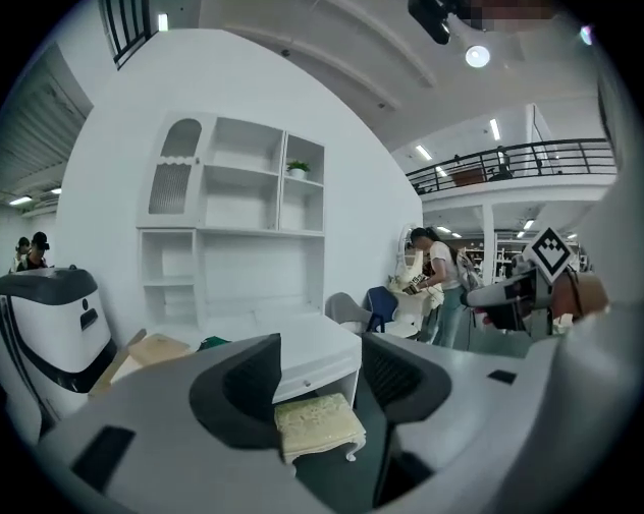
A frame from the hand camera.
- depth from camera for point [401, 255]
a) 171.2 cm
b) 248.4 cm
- a
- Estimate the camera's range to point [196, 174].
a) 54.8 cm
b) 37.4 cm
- a
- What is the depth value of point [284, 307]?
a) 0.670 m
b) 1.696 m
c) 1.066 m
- c
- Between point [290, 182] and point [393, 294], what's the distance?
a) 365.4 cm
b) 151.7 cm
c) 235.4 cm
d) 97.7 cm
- b
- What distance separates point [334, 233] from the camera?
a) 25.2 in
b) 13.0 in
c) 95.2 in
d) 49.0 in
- d
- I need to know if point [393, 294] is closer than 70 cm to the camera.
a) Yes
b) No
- b
